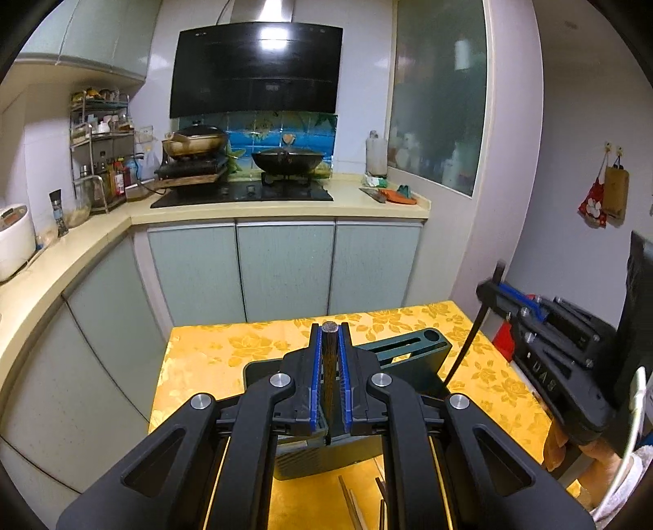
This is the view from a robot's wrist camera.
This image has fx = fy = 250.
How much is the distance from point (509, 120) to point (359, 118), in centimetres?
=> 87.0 cm.
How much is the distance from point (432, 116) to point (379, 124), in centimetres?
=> 46.6 cm.
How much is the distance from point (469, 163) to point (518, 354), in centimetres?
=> 80.9 cm.
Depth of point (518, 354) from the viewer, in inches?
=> 4.3 in.
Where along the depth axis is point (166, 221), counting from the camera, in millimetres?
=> 768 mm.
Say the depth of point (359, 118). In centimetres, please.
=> 121.6 cm.
